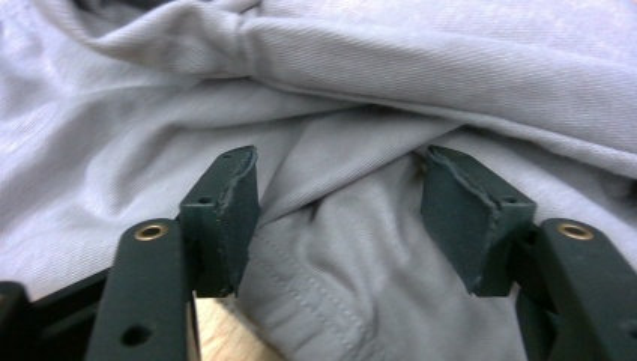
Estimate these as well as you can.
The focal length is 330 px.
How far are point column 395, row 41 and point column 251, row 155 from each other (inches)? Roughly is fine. roughly 2 in
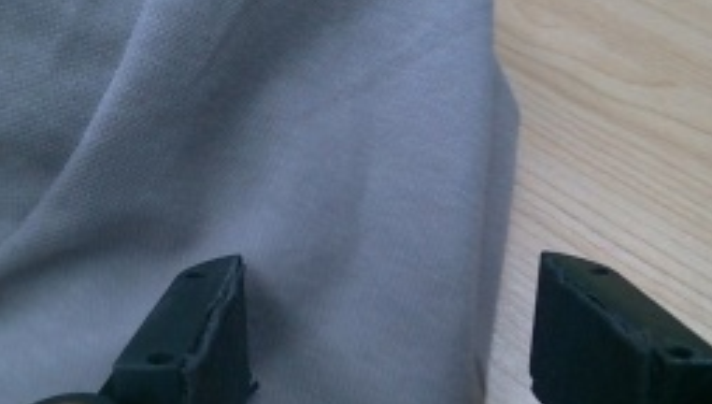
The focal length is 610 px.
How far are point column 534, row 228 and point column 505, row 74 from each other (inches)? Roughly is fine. roughly 2 in
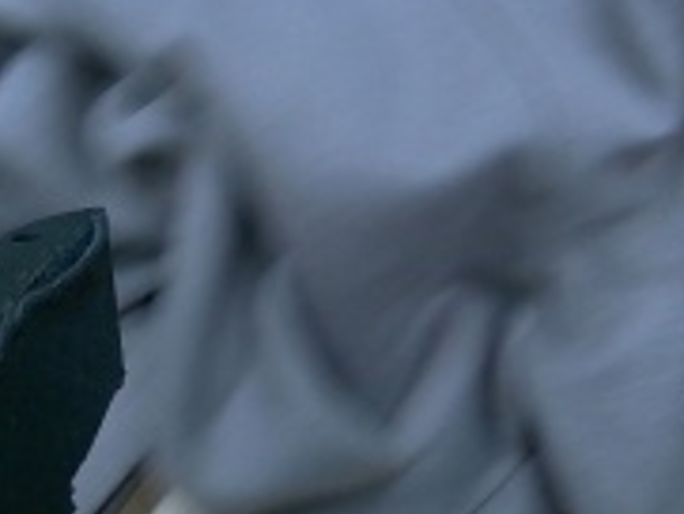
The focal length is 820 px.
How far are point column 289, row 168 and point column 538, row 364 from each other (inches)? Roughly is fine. roughly 2 in
